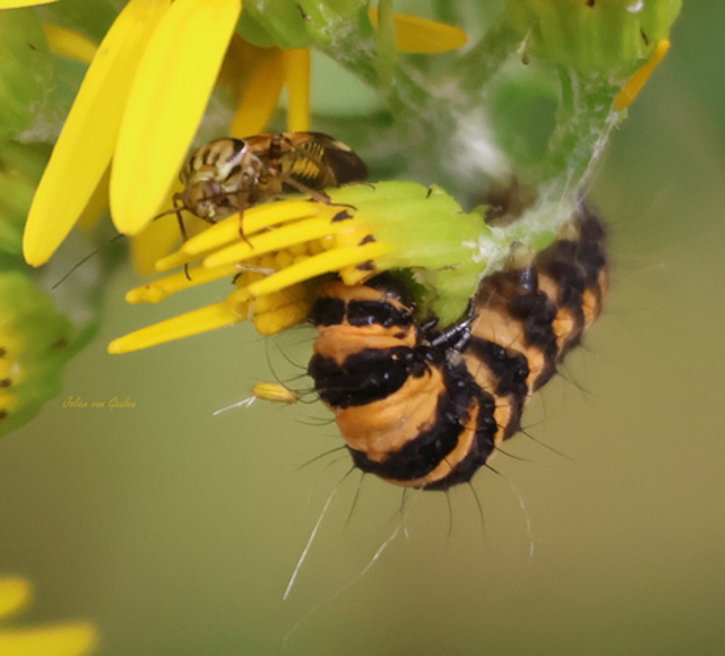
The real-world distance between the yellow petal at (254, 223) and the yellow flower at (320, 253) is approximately 0.1 in.
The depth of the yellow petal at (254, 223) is 1.6 in.
